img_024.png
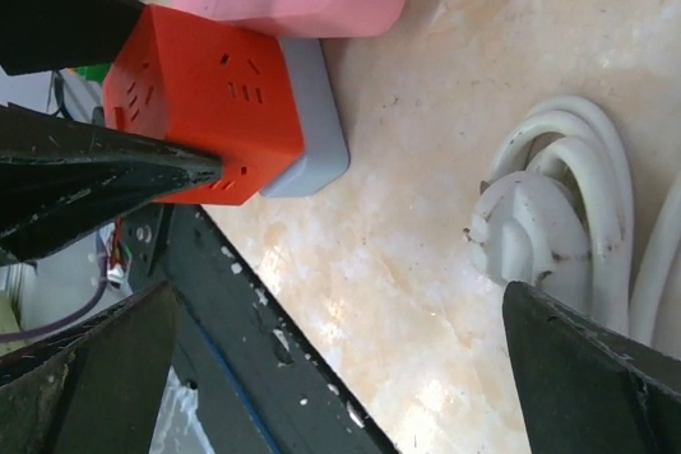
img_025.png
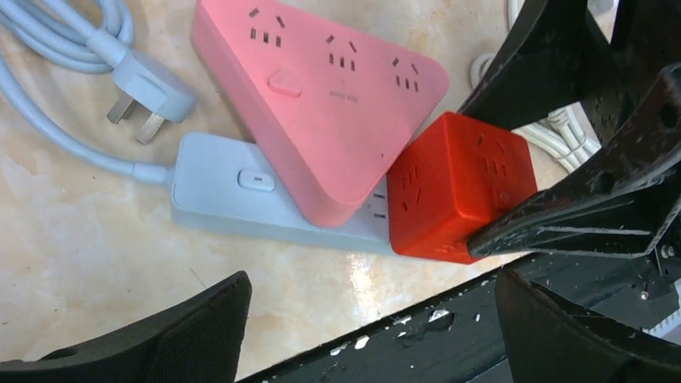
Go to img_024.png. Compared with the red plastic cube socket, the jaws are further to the right in the image.
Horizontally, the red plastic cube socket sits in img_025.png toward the right.
